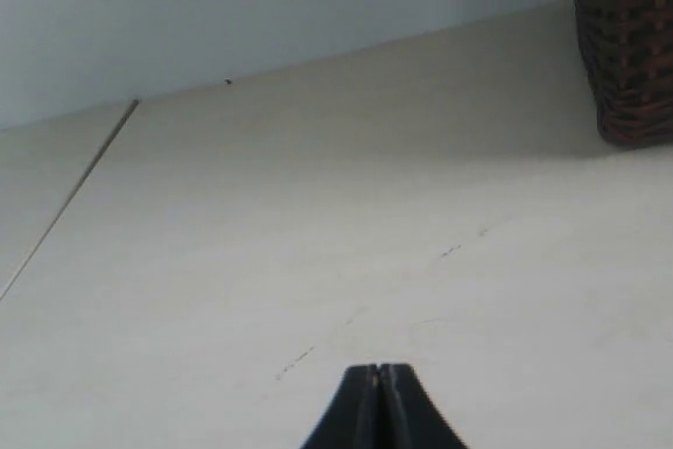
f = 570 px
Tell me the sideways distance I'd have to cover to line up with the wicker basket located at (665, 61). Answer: right: 17.6 centimetres
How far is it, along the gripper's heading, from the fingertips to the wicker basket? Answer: ~26.8 centimetres
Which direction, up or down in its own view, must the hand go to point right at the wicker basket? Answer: up
